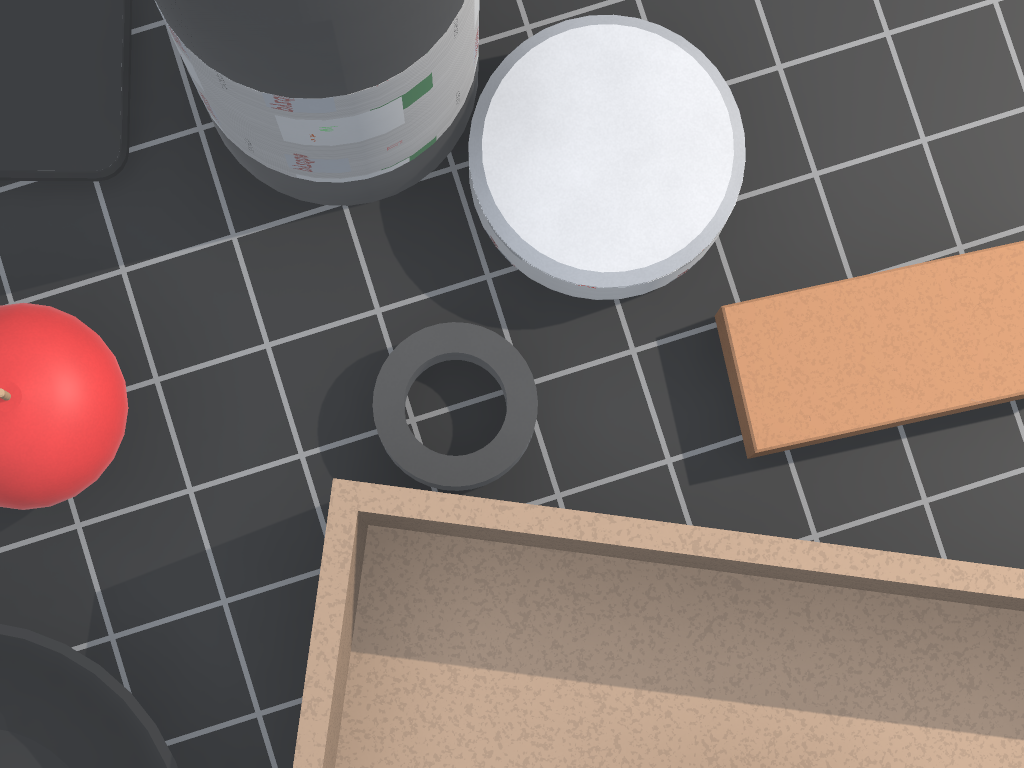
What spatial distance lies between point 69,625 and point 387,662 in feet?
0.33

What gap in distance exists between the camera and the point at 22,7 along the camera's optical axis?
0.82 m

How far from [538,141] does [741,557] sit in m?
0.15

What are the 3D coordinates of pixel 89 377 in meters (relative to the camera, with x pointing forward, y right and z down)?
(0.766, -0.125, -0.002)

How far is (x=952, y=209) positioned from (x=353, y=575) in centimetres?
22.7

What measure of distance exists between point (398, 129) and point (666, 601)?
17.7 cm

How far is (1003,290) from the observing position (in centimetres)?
79.8

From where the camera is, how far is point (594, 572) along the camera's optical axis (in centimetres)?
80.7

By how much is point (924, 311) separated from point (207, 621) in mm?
242

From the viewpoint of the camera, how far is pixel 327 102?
0.67 meters

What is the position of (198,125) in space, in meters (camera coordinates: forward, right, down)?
(0.824, -0.100, -0.082)

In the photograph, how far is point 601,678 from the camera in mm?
804

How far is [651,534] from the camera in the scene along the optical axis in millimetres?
737

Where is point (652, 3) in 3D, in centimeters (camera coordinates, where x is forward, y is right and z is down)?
(83.1, 4.5, -12.2)

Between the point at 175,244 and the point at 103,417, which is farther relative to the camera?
the point at 175,244

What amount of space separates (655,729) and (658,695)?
0.01 m

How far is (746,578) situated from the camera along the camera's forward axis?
0.81m

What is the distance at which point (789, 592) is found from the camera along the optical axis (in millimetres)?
808

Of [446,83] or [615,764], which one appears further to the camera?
[615,764]

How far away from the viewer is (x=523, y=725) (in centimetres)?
80.2
